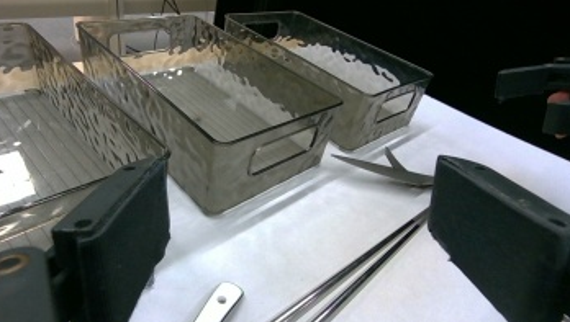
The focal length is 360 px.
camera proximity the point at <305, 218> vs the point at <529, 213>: the point at <529, 213>
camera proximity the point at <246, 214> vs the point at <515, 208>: the point at <515, 208>
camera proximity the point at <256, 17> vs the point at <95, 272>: the point at <95, 272>
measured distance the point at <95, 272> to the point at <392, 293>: 0.25 m
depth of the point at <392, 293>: 0.27 m
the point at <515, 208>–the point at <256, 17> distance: 0.53 m
